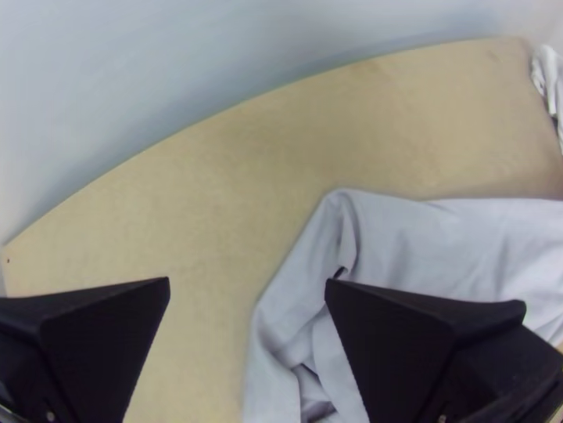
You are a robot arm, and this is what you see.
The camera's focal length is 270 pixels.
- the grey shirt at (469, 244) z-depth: 24.0 centimeters
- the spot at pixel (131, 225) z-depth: 25.3 centimeters
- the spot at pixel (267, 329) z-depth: 22.6 centimeters
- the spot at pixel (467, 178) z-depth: 25.9 centimeters
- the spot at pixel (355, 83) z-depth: 29.1 centimeters
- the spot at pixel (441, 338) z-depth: 4.8 centimeters
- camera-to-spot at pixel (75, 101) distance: 18.9 centimeters
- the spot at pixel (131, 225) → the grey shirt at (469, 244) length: 36.4 centimeters
